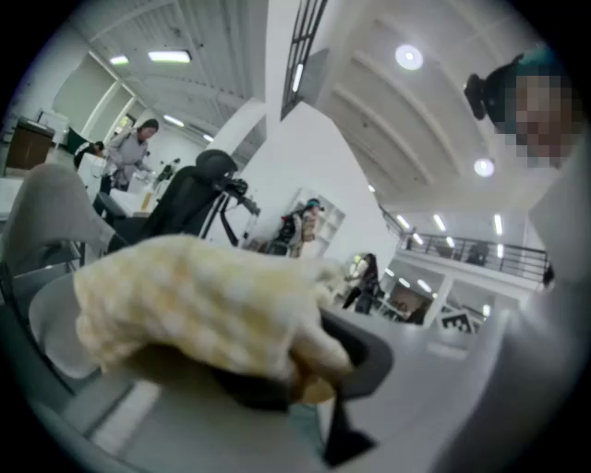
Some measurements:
The photo places pixel column 404, row 258 at a depth of 4.62 m.
Relative to the camera, pixel column 247, row 172 sits at a depth of 2.35 m.
Pixel column 240, row 153 appears at a camera distance of 3.85 m.
The vector from pixel column 374, row 132 to pixel column 349, row 287 has a length of 5.47 m.
Measured from the camera, the farther of pixel column 374, row 132 and pixel column 267, row 232 is pixel column 374, row 132.
The z-distance from the camera to pixel column 373, row 214 is 2.90 m.
